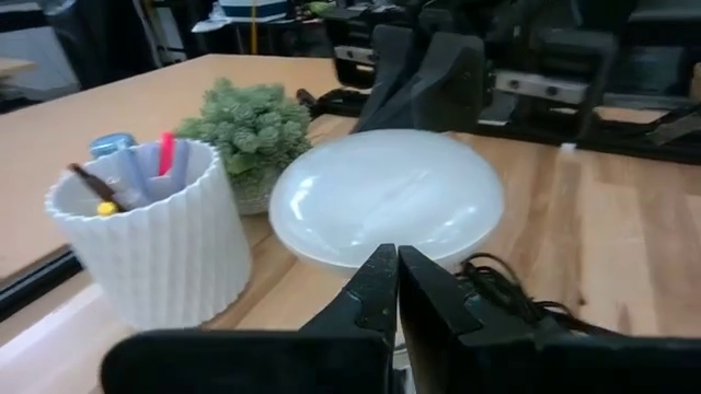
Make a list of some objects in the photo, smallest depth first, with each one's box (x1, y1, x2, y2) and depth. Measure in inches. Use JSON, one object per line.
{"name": "white mushroom lamp", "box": [269, 129, 504, 278], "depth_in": 5.9}
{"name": "white ribbed cup", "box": [45, 141, 251, 329], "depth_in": 9.8}
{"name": "brown pen", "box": [68, 163, 127, 212], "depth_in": 9.9}
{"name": "black cable", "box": [457, 253, 621, 335], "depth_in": 10.4}
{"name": "blue marker", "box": [118, 149, 152, 204], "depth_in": 11.2}
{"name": "blue marker", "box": [170, 139, 189, 194], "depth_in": 11.4}
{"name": "pink pen", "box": [159, 131, 174, 176], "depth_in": 11.8}
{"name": "green potted plant", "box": [175, 78, 311, 215], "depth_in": 13.4}

